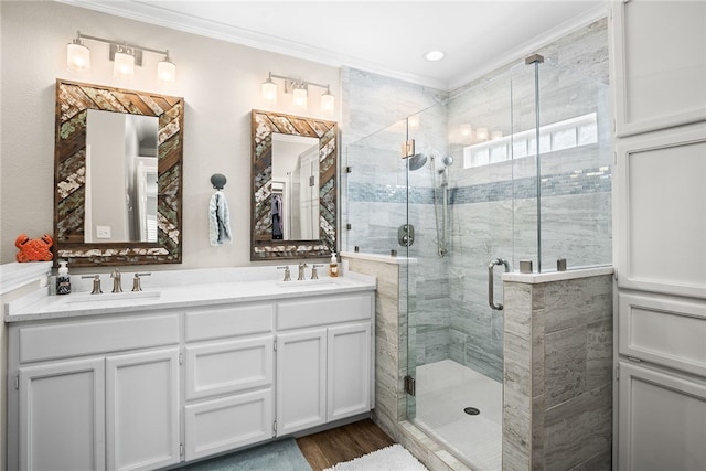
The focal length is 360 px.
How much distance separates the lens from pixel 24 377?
1.61 m

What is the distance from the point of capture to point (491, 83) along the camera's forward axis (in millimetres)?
2020

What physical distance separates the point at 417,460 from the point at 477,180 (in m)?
1.69

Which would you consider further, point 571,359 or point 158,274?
point 158,274

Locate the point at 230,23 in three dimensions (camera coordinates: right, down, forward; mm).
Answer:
(-849, -1462, 2484)

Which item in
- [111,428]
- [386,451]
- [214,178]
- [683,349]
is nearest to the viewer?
[683,349]

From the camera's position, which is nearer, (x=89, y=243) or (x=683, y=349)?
(x=683, y=349)

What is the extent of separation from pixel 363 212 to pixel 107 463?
7.05 feet

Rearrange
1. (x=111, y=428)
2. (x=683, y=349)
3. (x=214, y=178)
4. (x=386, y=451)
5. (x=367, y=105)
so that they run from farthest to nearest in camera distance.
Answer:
(x=367, y=105) → (x=214, y=178) → (x=386, y=451) → (x=111, y=428) → (x=683, y=349)

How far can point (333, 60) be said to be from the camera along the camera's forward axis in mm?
2918

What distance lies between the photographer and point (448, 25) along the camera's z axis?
2494 millimetres

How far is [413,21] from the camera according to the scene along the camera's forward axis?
2.44m

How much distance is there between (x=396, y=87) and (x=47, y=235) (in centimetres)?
278

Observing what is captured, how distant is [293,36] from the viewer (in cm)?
266

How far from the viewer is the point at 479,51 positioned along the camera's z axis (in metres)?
2.84

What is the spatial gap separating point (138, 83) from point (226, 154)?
0.68 m

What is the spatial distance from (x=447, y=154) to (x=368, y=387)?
5.31 feet

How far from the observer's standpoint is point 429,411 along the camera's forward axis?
7.41 ft

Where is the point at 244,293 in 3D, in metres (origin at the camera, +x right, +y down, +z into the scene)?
(-0.63, 0.34, 2.08)

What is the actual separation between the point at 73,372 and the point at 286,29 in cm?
243

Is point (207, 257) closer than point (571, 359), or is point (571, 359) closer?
point (571, 359)

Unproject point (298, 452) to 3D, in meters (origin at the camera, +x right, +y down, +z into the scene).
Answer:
(-0.32, 1.27, 2.10)

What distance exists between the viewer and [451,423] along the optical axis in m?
2.18
